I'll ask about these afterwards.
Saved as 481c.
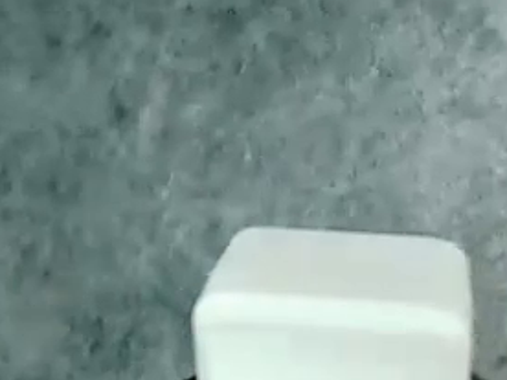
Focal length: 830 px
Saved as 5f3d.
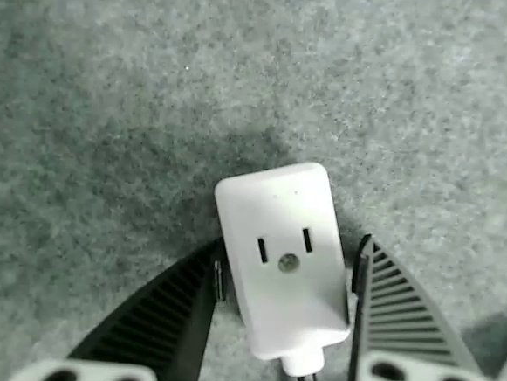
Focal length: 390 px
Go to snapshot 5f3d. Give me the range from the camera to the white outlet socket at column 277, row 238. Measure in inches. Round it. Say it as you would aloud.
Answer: Four inches.
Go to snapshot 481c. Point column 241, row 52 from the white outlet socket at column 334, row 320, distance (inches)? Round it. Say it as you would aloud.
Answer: Two inches.
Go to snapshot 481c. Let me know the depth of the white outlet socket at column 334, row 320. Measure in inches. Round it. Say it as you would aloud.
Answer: Four inches.
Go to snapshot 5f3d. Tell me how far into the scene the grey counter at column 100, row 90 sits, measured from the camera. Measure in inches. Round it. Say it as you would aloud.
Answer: Four inches.
